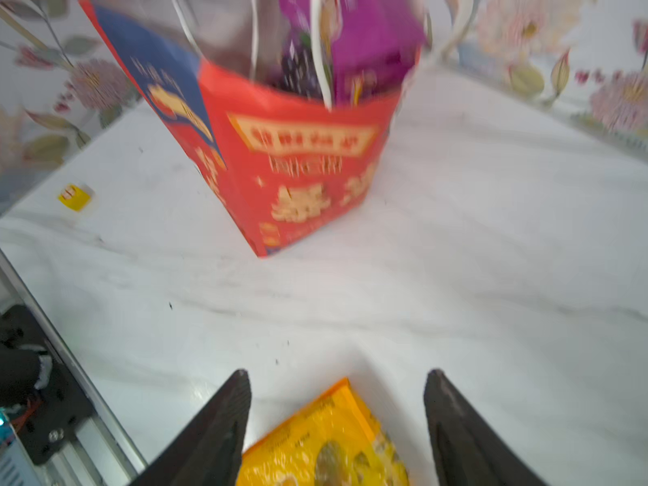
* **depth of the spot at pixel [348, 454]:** 0.255 m
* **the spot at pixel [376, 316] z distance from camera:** 0.356 m
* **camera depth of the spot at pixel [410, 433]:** 0.311 m
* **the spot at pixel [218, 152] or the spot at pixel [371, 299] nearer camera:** The spot at pixel [218, 152]
